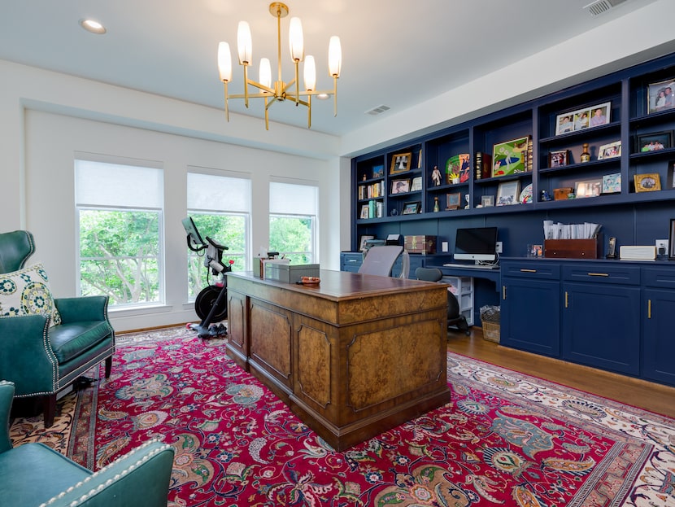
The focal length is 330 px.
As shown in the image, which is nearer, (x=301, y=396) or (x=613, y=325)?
(x=301, y=396)

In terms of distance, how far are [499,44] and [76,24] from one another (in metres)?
4.04

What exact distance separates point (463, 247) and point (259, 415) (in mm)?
3562

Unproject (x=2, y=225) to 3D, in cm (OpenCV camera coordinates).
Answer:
(-369, -31, 363)

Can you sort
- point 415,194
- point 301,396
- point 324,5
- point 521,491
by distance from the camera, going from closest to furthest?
1. point 521,491
2. point 301,396
3. point 324,5
4. point 415,194

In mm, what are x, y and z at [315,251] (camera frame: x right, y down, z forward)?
(-447, -49, 6602)

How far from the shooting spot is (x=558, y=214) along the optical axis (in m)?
3.98

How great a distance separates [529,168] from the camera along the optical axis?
3.96 m

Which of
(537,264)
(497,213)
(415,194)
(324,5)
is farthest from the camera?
(415,194)

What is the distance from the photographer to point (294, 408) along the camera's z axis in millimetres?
2330

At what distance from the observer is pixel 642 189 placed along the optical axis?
3.14m

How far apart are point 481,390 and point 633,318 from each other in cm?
153

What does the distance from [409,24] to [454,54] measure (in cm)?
78

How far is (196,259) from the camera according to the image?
529cm

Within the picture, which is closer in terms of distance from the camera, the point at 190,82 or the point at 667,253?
the point at 667,253

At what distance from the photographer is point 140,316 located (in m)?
4.70

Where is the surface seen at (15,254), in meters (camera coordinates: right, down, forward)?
(-2.72, 0.01, 2.79)

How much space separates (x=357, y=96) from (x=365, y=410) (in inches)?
157

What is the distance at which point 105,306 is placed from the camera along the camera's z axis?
299 cm

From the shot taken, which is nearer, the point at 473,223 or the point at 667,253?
the point at 667,253

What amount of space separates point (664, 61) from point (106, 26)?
503cm

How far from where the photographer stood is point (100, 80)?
13.4ft

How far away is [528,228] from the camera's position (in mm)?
4234
